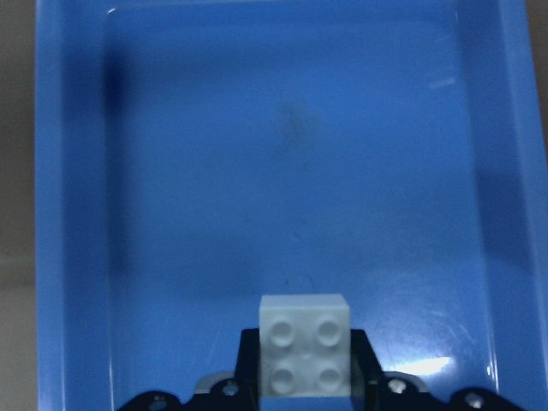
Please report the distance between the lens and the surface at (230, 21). Around 23.9 centimeters.
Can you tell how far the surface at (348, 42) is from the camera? Around 24.0 centimeters.
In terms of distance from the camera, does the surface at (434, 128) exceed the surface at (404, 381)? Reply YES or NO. YES.
